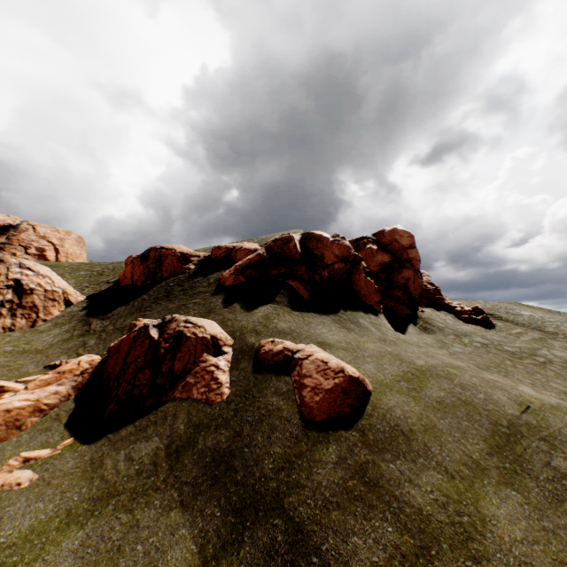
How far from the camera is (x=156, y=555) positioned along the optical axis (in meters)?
6.72

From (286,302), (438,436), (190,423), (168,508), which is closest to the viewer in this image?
(168,508)

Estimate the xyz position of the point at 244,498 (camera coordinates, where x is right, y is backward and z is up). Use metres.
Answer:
(-1.02, -7.53, -5.71)

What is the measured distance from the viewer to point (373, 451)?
8320 millimetres

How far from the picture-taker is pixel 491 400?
11.5m

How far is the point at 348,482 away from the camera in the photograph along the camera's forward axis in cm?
755

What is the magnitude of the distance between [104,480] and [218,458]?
136 inches

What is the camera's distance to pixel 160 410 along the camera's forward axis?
35.1ft

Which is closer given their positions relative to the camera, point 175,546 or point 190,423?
point 175,546

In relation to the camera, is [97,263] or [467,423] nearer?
[467,423]

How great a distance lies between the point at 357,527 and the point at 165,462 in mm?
5860

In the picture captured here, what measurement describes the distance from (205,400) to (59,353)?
10918 millimetres

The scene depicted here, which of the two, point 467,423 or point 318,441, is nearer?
point 318,441

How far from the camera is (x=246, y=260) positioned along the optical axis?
19.9 metres

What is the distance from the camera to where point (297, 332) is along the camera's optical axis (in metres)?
14.0

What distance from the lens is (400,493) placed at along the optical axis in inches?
289

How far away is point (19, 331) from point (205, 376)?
15504mm

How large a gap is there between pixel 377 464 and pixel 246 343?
283 inches

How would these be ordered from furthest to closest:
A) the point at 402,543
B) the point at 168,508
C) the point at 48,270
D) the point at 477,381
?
the point at 48,270 > the point at 477,381 > the point at 168,508 > the point at 402,543

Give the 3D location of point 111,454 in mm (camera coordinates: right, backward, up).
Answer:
(-5670, -9328, -5641)

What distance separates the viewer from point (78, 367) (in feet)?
46.1

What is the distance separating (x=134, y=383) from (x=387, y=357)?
36.3 feet

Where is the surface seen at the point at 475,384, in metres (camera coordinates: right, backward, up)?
(8.45, -12.48, -4.43)
